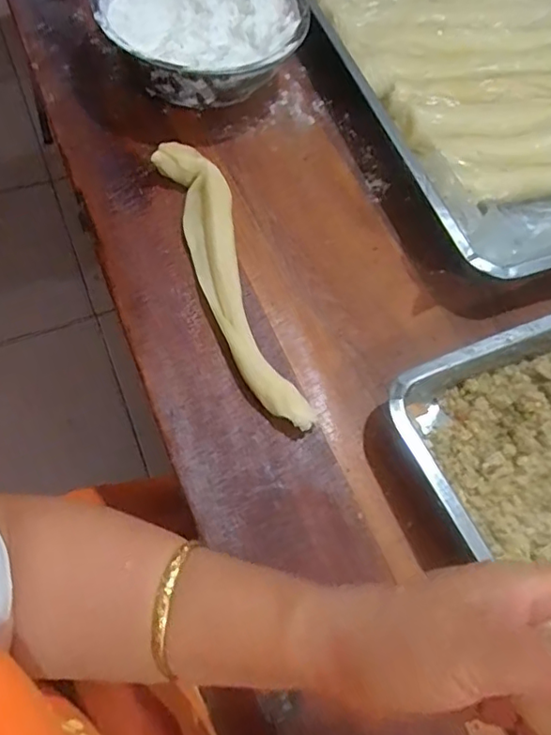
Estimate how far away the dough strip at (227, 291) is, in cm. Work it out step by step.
Opposite edges: (177, 142), (284, 419)
Real size ≈ 26.6 cm
Size in pixels = √((284 - 177)² + (419 - 142)²) = 297 px
Focal length ≈ 560 px
Distance from the camera = focal length · real size / size in pixels = 560 · 26.6 / 297 = 50.2 cm
